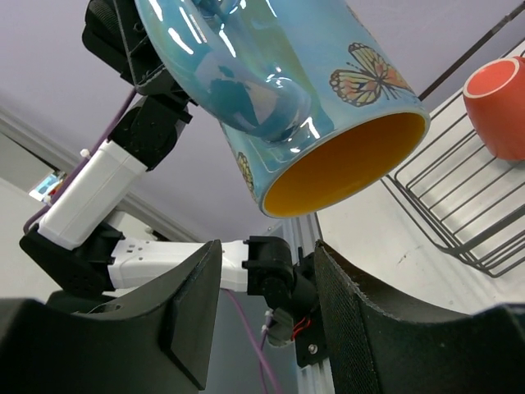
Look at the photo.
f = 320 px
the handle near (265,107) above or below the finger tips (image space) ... above
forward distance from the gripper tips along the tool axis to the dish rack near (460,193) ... 9 inches
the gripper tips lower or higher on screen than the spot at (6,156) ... lower
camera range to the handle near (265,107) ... 4 inches
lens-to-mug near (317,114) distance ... 4 inches
